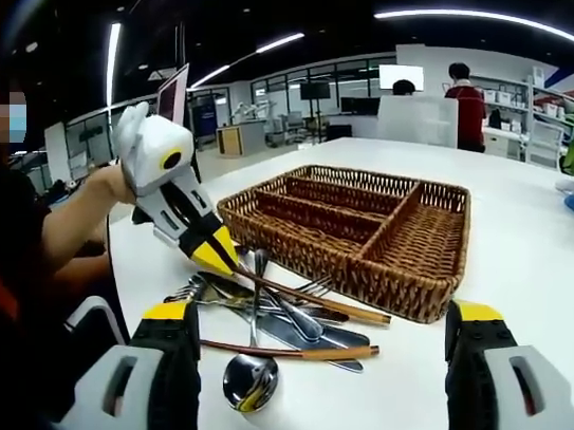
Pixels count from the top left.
* **the surface at [284, 356]/the surface at [394, 123] closer to camera:** The surface at [284, 356].
* **the surface at [362, 119]/the surface at [463, 125] closer to camera:** The surface at [463, 125].
* **the surface at [296, 334]/the surface at [347, 144] closer to camera:** The surface at [296, 334].
* **Euclidean distance the surface at [296, 334] to the surface at [362, 119]:** 4.185 m.
